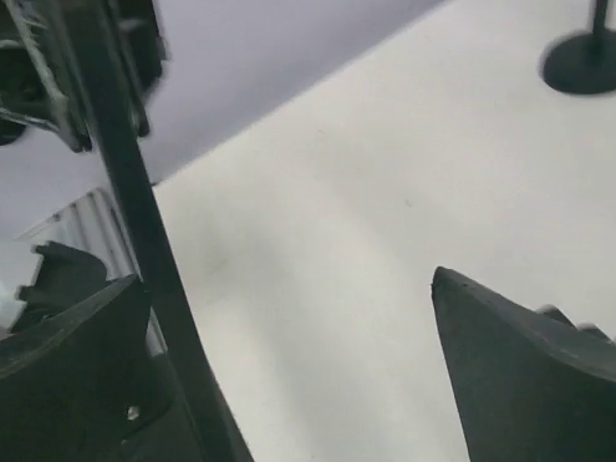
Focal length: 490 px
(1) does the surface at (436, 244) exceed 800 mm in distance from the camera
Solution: No
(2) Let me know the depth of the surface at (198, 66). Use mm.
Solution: 710 mm
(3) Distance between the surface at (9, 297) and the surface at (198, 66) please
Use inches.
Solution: 17.6 in
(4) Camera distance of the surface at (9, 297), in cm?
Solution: 38.6 cm
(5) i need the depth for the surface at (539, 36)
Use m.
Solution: 0.652 m
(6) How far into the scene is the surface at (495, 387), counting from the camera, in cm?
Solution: 10.5 cm
